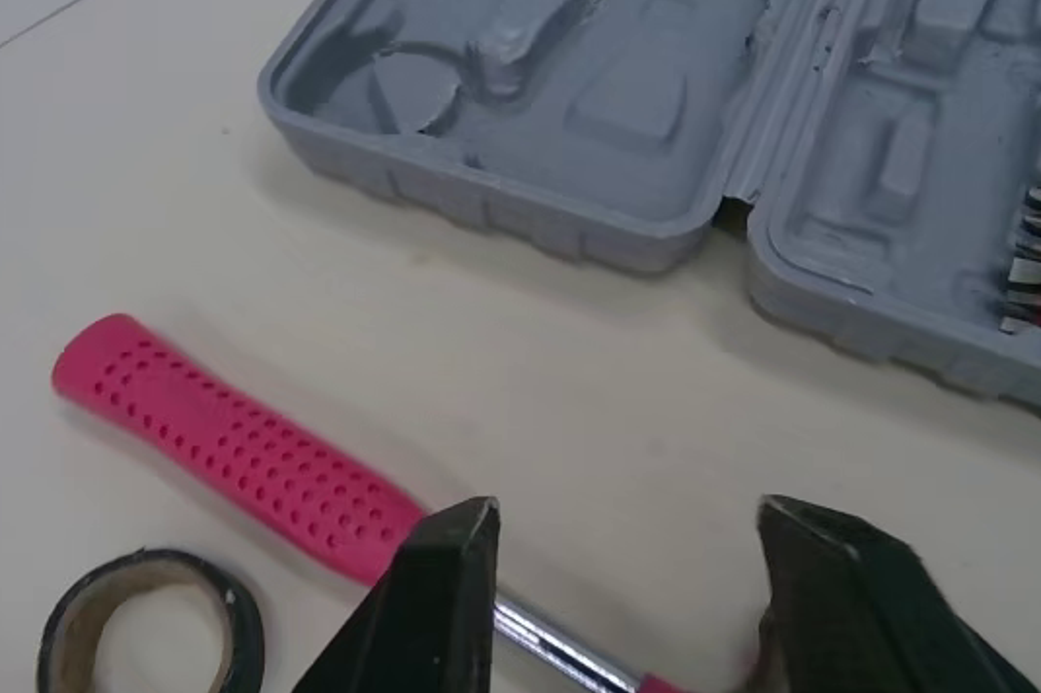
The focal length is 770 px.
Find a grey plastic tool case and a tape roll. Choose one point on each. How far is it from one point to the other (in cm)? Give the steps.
Grey plastic tool case: at (582, 115), depth ≈ 21.5 cm
Tape roll: at (84, 610), depth ≈ 15.2 cm
Offset across the image ≈ 16.3 cm
Depth offset = 21.5 - 15.2 = 6.3 cm
Total distance = sqrt(offset across the image^2 + depth offset^2) = sqrt(16.3^2 + 6.3^2) = 17.5 cm
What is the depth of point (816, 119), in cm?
19.4
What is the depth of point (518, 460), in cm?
17.8
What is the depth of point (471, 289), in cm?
19.8
